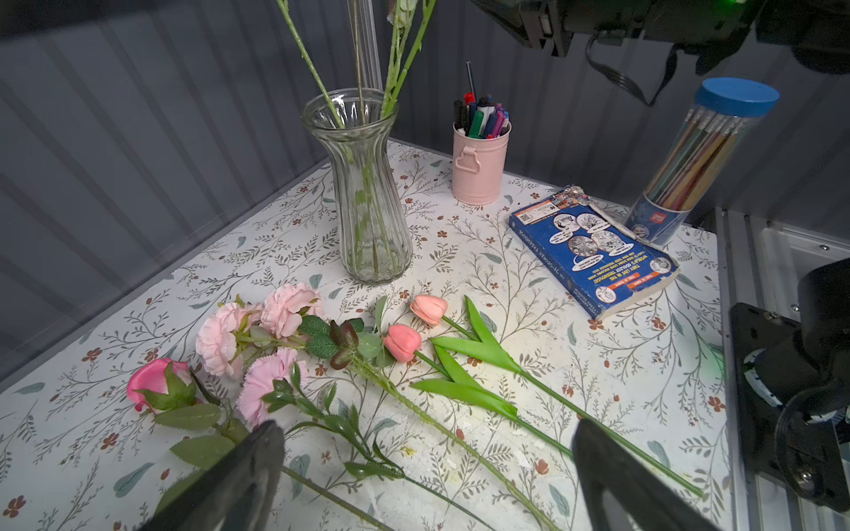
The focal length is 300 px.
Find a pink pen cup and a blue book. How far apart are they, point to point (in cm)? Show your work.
Pink pen cup: at (479, 155), depth ≈ 46.7 cm
Blue book: at (609, 266), depth ≈ 39.9 cm
Offset in the image plane ≈ 22.9 cm
Depth offset = 46.7 − 39.9 = 6.8 cm
Straight-line distance = √(offset in the image plane² + depth offset²) = √(22.9² + 6.8²) = 23.9 cm
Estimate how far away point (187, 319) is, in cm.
39.7
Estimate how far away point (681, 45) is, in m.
0.205
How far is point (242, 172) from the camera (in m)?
0.533
